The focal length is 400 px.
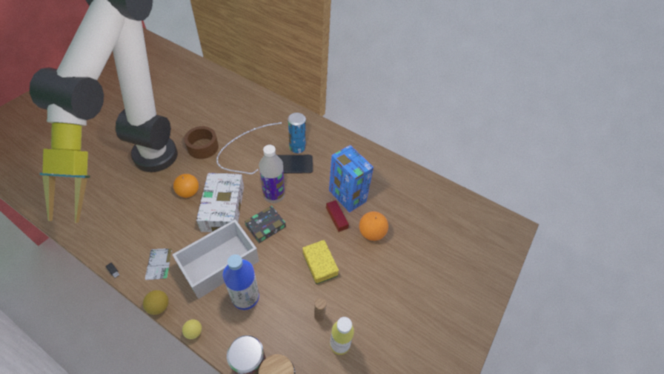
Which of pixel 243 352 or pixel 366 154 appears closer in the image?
pixel 243 352

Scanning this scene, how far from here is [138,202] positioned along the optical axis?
45.71 inches

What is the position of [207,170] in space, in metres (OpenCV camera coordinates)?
(-0.384, -0.052, 1.245)

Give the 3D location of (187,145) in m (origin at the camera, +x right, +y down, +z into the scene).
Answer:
(-0.443, -0.129, 1.240)

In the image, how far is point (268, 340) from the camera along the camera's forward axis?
947 mm

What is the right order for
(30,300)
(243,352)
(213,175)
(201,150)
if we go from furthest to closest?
(30,300) → (201,150) → (213,175) → (243,352)

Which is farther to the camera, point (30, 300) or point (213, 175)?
point (30, 300)

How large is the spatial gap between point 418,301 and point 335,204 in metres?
0.35

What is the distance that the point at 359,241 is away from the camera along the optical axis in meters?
1.12

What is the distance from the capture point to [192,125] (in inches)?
53.50

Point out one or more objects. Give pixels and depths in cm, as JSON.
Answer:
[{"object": "ball", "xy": [155, 302], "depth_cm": 93.4}, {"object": "cylinder", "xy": [319, 309], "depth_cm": 91.8}, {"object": "bottle", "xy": [241, 283], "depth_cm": 87.7}, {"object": "box", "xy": [220, 201], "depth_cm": 110.6}]

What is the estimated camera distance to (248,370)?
31.71 inches

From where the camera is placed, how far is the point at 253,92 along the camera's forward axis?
1.48m

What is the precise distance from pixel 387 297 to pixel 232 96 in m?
0.90

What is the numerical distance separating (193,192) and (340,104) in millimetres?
1430

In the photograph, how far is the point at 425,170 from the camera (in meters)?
1.29

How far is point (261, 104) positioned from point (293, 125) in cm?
29.4

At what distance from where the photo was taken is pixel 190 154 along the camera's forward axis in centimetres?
127.4
